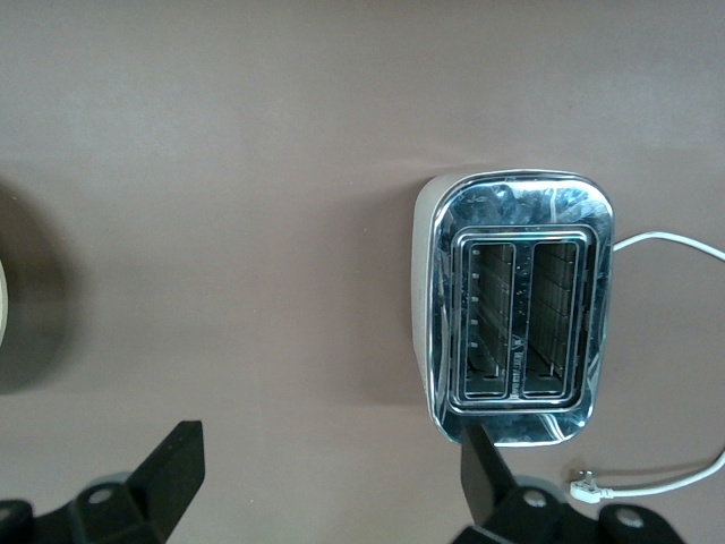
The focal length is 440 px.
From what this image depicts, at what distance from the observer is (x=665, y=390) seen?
581 millimetres

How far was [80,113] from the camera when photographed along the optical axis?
0.510 metres

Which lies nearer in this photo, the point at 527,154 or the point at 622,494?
the point at 527,154

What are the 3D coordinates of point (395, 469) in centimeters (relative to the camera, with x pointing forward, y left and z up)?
(61.4, -4.3, -27.5)

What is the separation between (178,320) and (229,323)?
2.62 inches

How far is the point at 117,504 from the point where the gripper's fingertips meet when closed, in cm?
7.8

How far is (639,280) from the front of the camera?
0.548 m

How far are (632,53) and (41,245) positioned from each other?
74.2 centimetres

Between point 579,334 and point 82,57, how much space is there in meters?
0.603

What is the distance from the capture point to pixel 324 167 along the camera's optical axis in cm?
52.1

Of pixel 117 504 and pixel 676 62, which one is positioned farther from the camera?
pixel 676 62

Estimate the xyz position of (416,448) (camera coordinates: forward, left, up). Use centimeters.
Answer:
(60.6, -7.0, -24.2)

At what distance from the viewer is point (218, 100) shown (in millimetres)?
505

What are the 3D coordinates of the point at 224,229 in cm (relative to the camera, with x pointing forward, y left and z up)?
(54.0, 17.3, 5.5)

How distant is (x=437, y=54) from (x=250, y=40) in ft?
0.694

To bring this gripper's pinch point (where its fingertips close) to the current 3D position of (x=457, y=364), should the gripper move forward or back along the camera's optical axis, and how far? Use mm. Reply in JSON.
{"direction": "forward", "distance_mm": 221}

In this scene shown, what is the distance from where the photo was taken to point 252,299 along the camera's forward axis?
560 mm

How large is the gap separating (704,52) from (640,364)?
0.378 meters

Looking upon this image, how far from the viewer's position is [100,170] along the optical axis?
0.525 m

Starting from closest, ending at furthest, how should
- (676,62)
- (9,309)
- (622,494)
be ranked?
(676,62) → (9,309) → (622,494)

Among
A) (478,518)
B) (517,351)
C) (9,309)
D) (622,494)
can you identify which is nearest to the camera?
(478,518)

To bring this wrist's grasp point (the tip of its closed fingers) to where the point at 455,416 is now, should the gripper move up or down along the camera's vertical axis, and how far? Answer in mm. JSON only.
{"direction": "down", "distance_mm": 69}

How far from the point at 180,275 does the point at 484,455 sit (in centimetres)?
50.5

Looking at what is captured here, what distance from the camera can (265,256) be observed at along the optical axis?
54.7 cm

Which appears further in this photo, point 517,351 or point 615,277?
point 615,277

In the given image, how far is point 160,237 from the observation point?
0.543 metres

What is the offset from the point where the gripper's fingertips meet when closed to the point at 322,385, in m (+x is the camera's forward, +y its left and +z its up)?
(0.422, 0.047, -0.090)
